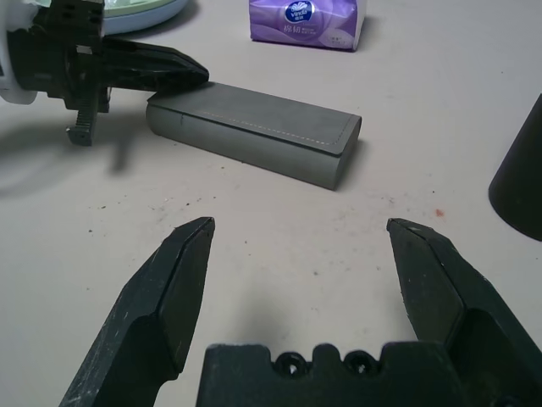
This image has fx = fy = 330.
(1) What's the depth of the case @ [253, 132] in this frame, in centimetres? Tell me briefly.
Solution: Approximately 21.5 centimeters.
(2) Length of the straight line joining the case @ [253, 132] and the point at [131, 85], in centimetres? Tell me briefly.
Solution: It's about 9.5 centimeters.
(3) Guess how far the point at [131, 85] is from the lens. (in centimetres) Tell me briefly.
Solution: It's 23.1 centimeters away.
(4) The point at [116, 365] — depth, in centimetres? Tell me briefly.
Solution: It's about 6.5 centimeters away.
(5) how far between the point at [146, 347] and the point at [106, 96]
(in centimetres) Tell me briefly.
Solution: roughly 20.1 centimeters
(6) I'm wondering how far the point at [116, 365] is from the point at [306, 206]. (in centimetres) Tell me briefly.
Solution: Roughly 15.2 centimeters in a straight line.
